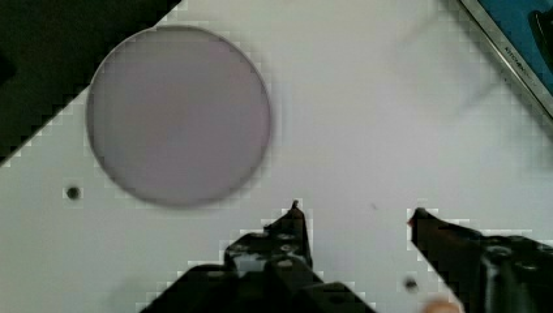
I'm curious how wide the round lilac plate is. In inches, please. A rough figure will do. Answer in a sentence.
The width across the round lilac plate works out to 9 inches.
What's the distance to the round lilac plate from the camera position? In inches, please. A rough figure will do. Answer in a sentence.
In this image, the depth of the round lilac plate is roughly 20 inches.
